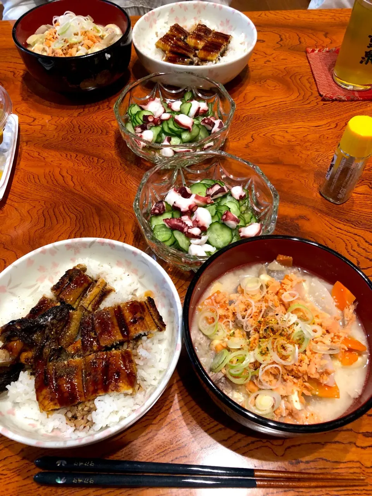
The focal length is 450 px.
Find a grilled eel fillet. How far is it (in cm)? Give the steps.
Pixel: (84, 378)
Edges: (35, 390), (135, 366)
Size in the image = √((135 − 35)² + (390 − 366)²) = 103 px
Real size ≈ 6.6 cm
Depth = focal length × real size ÷ size in the image = 450 × 6.6 ÷ 103 = 28.8 cm
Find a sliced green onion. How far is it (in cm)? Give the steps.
Pixel: (263, 402)
Edges: (245, 405), (281, 398)
Size in the image = √((281 − 245)² + (405 − 398)²) = 37 px
Real size ≈ 2.2 cm
Depth = focal length × real size ÷ size in the image = 450 × 2.2 ÷ 37 = 26.8 cm
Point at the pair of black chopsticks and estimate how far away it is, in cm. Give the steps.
Pixel: (177, 476)
Edges: (36, 474), (366, 483)
Size in the image = √((366 − 36)² + (483 − 474)²) = 330 px
Real size ≈ 20.6 cm
Depth = focal length × real size ÷ size in the image = 450 × 20.6 ÷ 330 = 28.1 cm
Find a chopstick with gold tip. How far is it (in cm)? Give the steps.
Pixel: (178, 469)
Edges: (35, 461), (364, 478)
Size in the image = √((364 − 35)² + (478 − 461)²) = 329 px
Real size ≈ 20.7 cm
Depth = focal length × real size ÷ size in the image = 450 × 20.7 ÷ 329 = 28.3 cm
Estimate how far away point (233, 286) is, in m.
0.330
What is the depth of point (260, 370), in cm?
28.3
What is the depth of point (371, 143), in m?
0.358
